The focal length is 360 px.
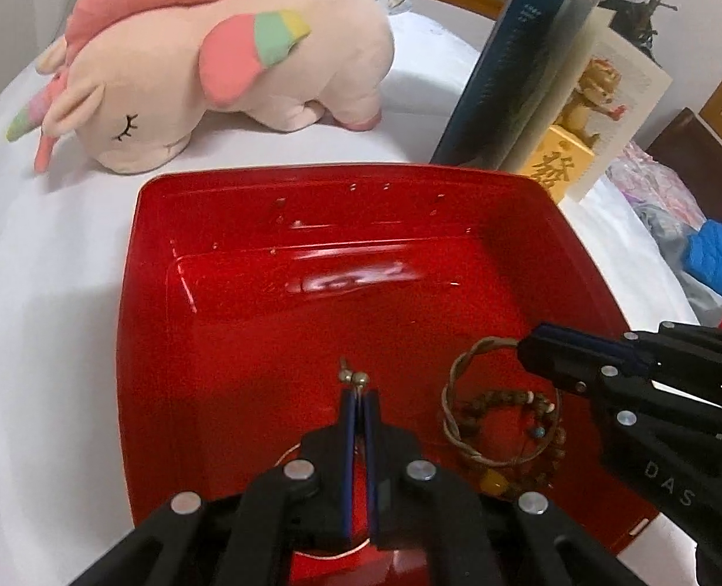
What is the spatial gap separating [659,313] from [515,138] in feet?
0.866

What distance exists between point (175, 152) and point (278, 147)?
0.089 m

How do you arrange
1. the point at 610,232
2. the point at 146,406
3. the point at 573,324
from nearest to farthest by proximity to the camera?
1. the point at 146,406
2. the point at 573,324
3. the point at 610,232

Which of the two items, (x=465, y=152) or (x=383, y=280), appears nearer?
(x=383, y=280)

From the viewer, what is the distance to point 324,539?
0.062m

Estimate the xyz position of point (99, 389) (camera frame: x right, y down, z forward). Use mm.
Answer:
(-140, 49, 150)

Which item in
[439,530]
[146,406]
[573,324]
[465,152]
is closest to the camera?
[439,530]

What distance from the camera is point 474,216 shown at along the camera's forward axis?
252mm

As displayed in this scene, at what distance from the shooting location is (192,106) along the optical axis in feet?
0.669

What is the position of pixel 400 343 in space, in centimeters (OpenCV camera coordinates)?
(2.4, 2.9, 21.1)

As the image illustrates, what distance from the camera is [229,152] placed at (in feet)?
0.884

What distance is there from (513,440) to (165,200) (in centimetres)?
23.5

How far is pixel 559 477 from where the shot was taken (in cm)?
18.0

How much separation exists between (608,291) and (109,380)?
0.291 meters

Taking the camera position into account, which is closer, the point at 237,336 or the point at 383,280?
the point at 237,336

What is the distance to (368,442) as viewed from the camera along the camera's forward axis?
92mm

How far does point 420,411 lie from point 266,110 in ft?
0.823

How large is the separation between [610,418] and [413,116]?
37.7cm

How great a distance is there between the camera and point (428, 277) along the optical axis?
243 millimetres

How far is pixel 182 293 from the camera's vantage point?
0.637 feet

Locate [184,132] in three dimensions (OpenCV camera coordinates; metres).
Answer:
(-0.133, -0.123, 0.231)

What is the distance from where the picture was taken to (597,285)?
0.190 metres

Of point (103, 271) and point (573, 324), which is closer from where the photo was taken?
point (103, 271)
